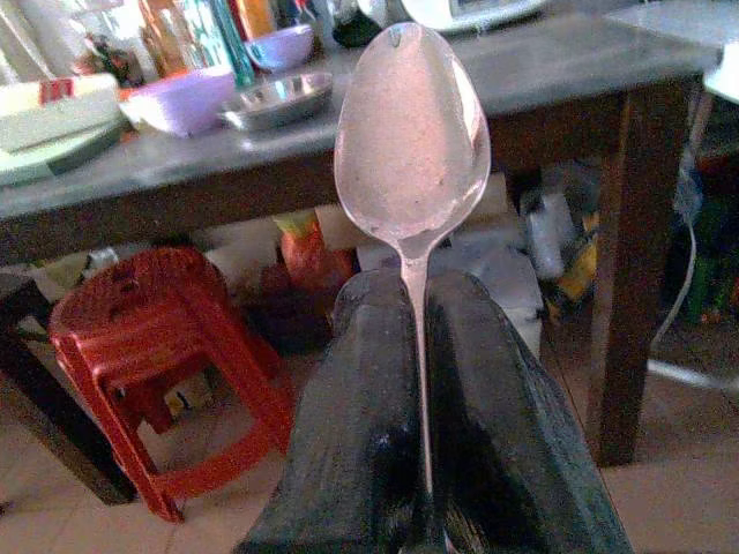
Q: depth from camera for the spot at [96, 338]
A) 4.64 m
B) 0.79 m
C) 2.57 m
D) 1.43 m
A: B)
Q: Given the spot at [446, 500] and the metal spoon at pixel [411, 132], return the one closer to the camera.
A) the metal spoon at pixel [411, 132]
B) the spot at [446, 500]
A: B)
Q: Any idea how far the metal spoon at pixel [411, 132] is from the spot at [112, 511]?
A) 1.24 m
B) 0.58 m
A: A)
Q: Give me the depth of the spot at [112, 511].
A) 0.36 m
B) 1.79 m
C) 0.61 m
D) 1.05 m
A: D)
Q: Tell me the distance between the spot at [626, 192] and the spot at [96, 338].
A) 1.20 m
B) 0.82 m
C) 1.74 m
A: B)
Q: What's the z-distance of the spot at [635, 391] from the camera?
A) 1.43 m
B) 0.72 m
A: B)
